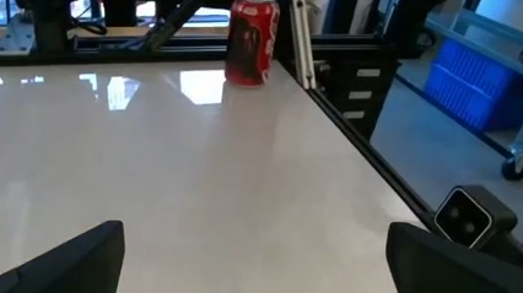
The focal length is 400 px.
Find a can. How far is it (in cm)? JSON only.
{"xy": [255, 7], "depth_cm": 51.2}
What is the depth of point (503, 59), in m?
2.012
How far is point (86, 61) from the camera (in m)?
0.597
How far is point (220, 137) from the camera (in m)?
0.464
